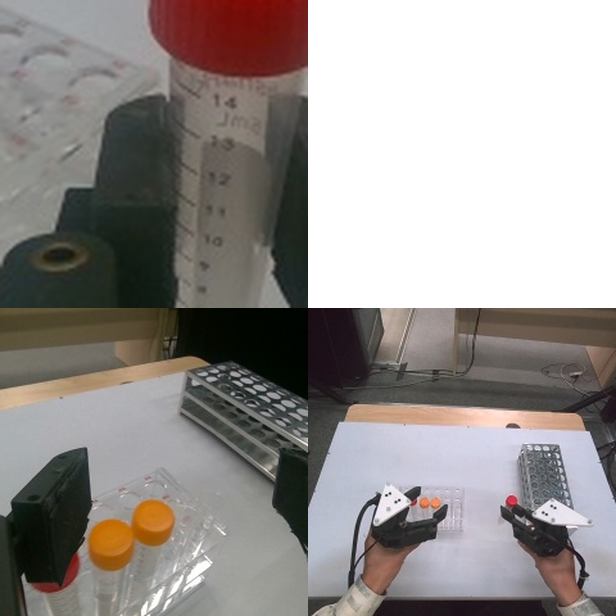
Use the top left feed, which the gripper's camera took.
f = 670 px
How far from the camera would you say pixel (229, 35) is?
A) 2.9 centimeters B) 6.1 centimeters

B) 6.1 centimeters

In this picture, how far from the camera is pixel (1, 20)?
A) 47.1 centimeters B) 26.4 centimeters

B) 26.4 centimeters

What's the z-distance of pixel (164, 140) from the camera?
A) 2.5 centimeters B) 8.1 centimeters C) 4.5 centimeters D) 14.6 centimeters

B) 8.1 centimeters

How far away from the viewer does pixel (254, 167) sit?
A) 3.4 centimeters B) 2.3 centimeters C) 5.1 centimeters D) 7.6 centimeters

D) 7.6 centimeters

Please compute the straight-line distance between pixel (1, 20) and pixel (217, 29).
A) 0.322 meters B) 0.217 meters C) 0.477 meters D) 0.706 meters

B) 0.217 meters

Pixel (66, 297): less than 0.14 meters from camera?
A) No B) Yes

B) Yes

